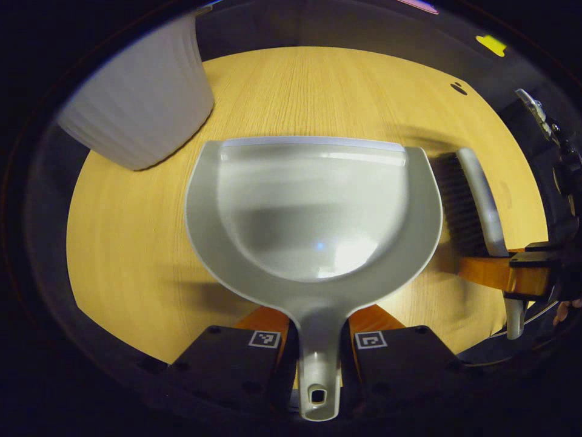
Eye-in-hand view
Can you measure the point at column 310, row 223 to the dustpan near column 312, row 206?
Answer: approximately 1.5 cm
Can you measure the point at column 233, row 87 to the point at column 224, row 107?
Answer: approximately 5.0 cm
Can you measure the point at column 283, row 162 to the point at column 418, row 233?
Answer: approximately 12.7 cm
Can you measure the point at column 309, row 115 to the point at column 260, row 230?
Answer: approximately 14.8 cm
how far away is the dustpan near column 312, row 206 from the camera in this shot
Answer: approximately 15.2 cm
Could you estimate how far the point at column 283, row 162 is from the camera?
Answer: approximately 15.7 cm
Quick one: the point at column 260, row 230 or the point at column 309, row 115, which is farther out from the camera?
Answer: the point at column 309, row 115
